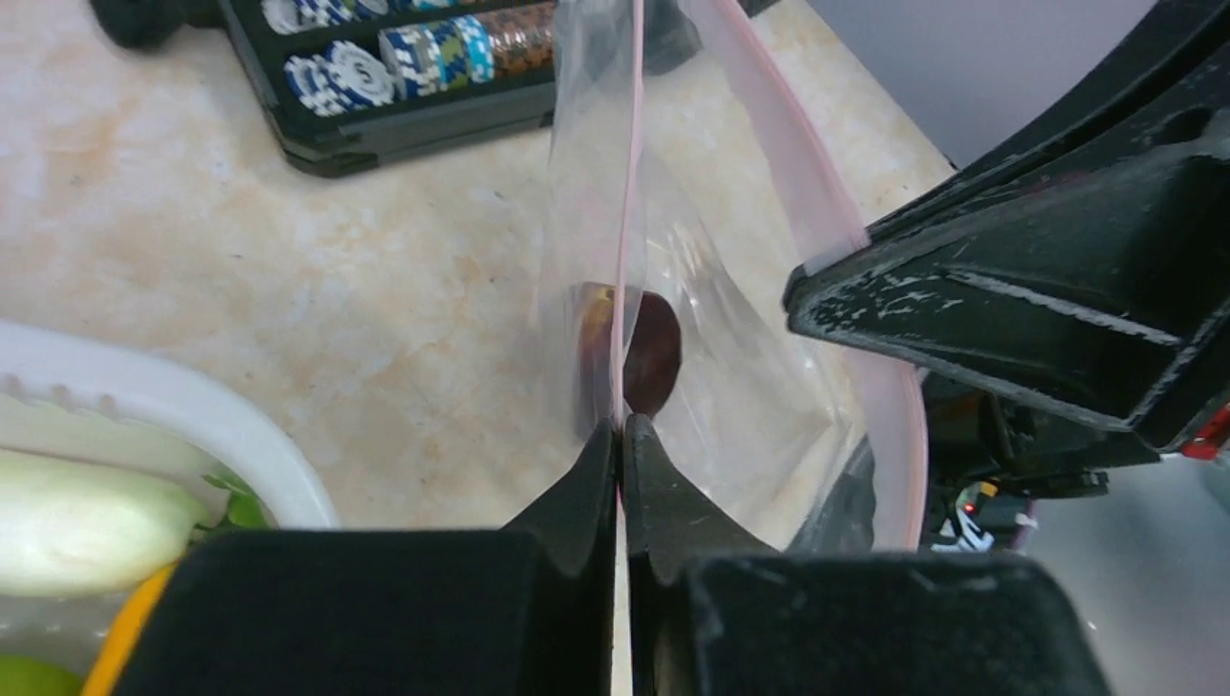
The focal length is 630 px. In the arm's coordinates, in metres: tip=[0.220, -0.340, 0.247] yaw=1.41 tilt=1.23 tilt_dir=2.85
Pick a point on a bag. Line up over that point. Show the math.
Bag: at (766, 399)
Going straight down, the gripper lands at: (480, 509)
Gap right in the picture ≈ 0.193 m
Gap up in the picture ≈ 0.083 m
Picture right, in the arm's axes = (cos(yaw), sin(yaw)) = (cos(1.41), sin(1.41)) = (0.160, 0.987)
Picture up, in the arm's axes = (-sin(yaw), cos(yaw)) = (-0.987, 0.160)
Move = gap right · picture right + gap up · picture up = 0.193 · (0.160, 0.987) + 0.083 · (-0.987, 0.160) = (-0.051, 0.204) m
Target = tip + move = (0.220, -0.340) + (-0.051, 0.204) = (0.169, -0.136) m
Length of the move = √((-0.051)² + 0.204²) = 0.210 m
Lined up to begin with (within 0.02 m)? 0.210 ≥ 0.02, so no
